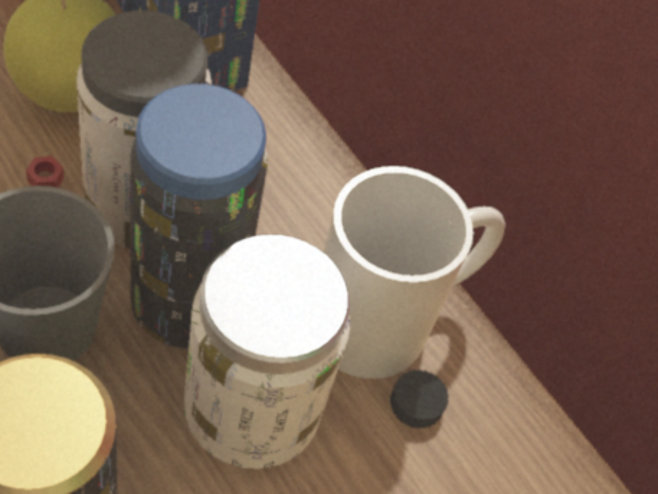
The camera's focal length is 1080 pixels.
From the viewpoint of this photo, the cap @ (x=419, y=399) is 23.1 in away.
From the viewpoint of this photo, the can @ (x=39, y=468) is 16.4 in away.
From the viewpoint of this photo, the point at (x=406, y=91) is 45.3 in away.
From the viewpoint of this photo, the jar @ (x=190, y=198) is 19.0 in away.
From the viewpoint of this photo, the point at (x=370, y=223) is 23.4 in away.
